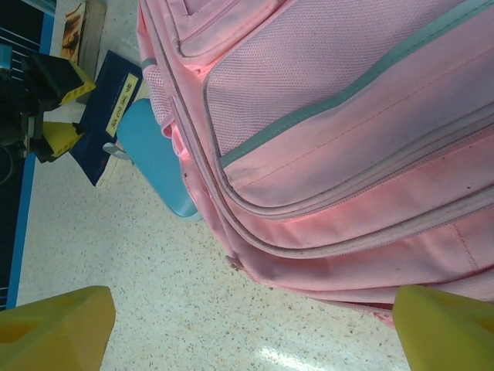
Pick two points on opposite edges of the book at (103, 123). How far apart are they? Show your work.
Actual span ≈ 18.4 cm
Endpoints: (87, 175), (125, 59)
Span in pixels = √((125 − 87)² + (175 − 59)²) = 122 px
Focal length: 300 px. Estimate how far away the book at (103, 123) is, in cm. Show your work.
Distance = focal length × actual span ÷ span in pixels = 300 × 18.4 ÷ 122 = 45.2 cm
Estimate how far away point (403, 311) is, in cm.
8.8
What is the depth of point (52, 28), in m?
0.663
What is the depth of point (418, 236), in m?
0.157
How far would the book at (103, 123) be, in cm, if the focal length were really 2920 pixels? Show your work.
Distance = focal length × actual span ÷ span in pixels = 2920 × 18.4 ÷ 122 = 440.4 cm
